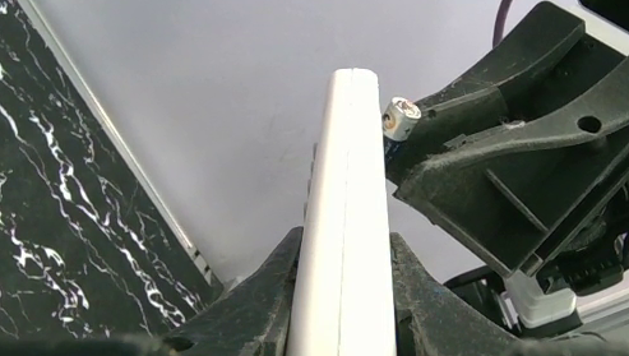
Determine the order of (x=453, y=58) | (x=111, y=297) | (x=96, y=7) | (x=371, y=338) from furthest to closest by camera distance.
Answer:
(x=96, y=7) > (x=453, y=58) > (x=111, y=297) > (x=371, y=338)

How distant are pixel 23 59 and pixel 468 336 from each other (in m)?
0.75

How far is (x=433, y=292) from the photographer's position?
0.321ft

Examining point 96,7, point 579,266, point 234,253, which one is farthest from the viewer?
point 234,253

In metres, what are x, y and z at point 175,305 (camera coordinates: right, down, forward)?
(-0.184, 0.170, 0.752)

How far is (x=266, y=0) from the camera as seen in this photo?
0.77 metres

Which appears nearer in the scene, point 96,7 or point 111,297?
point 111,297

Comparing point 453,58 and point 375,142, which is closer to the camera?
point 375,142

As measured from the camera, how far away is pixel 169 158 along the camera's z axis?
873mm

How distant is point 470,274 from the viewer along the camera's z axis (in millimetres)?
596

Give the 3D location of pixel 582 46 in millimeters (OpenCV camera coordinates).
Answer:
(112, -55, 222)

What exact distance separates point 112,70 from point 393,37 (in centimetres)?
41.9

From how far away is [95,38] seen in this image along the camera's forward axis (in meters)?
0.83

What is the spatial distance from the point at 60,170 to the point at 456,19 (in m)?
0.54

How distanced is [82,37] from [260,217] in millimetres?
375

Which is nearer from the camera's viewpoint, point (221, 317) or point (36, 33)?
point (221, 317)

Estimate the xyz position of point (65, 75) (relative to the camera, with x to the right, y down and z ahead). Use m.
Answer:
(-0.333, -0.137, 0.763)

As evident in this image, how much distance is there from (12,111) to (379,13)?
466 millimetres

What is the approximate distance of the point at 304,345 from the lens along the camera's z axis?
7.9 cm

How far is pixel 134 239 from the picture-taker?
738mm

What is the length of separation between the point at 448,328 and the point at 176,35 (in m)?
0.79

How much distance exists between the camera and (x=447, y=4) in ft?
2.38

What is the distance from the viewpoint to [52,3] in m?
0.82
